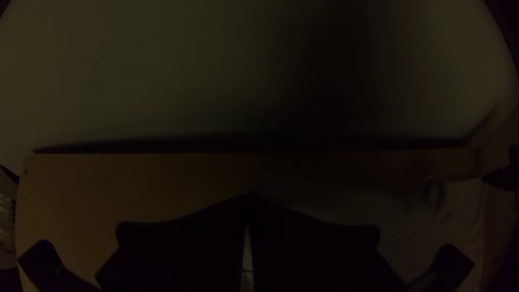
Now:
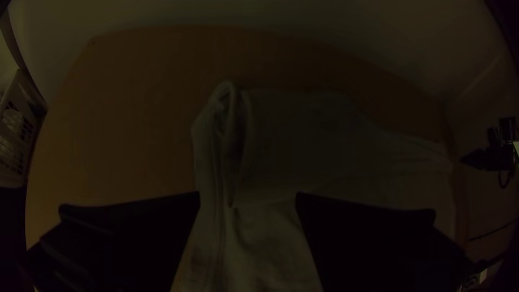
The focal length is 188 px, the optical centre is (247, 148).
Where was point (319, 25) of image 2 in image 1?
[400, 107]
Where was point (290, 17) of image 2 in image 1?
[356, 101]
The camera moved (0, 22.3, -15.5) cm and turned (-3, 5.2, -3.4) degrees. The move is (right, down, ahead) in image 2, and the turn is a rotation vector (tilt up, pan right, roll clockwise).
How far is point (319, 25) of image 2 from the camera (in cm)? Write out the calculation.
Same point in image 1: (400, 107)
Lens distortion: too large to triangulate
Depth ≈ 31.9 cm
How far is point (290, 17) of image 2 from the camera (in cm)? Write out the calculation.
Same point in image 1: (356, 101)
Lens distortion: too large to triangulate
Depth ≈ 30.7 cm
